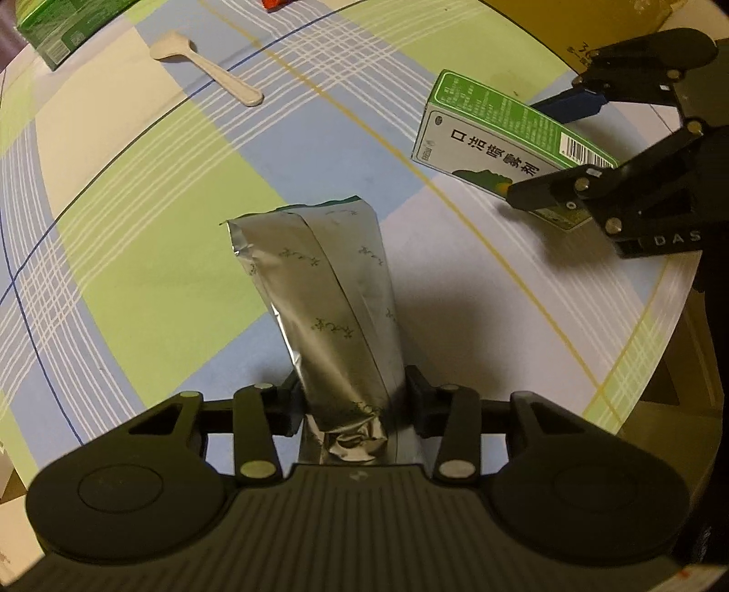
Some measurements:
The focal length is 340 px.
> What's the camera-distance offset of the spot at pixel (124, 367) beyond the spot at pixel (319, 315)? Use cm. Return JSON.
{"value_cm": 7.4}
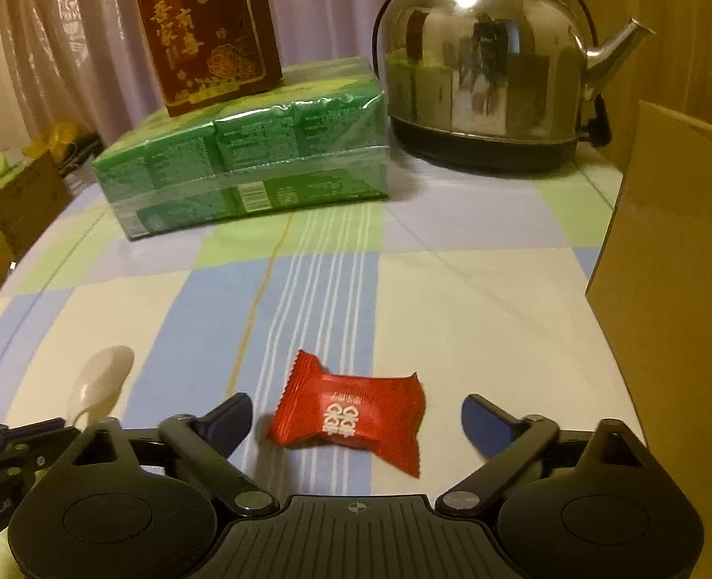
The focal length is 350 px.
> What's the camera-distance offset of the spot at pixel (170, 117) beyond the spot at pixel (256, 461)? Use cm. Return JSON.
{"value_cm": 13.7}
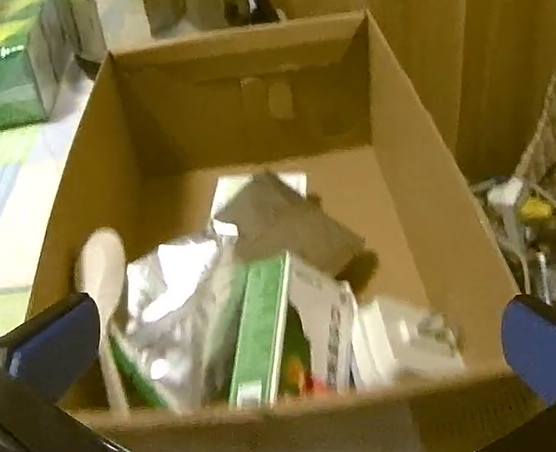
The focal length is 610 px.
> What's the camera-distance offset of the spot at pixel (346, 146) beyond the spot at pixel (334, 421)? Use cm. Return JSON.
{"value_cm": 32.2}
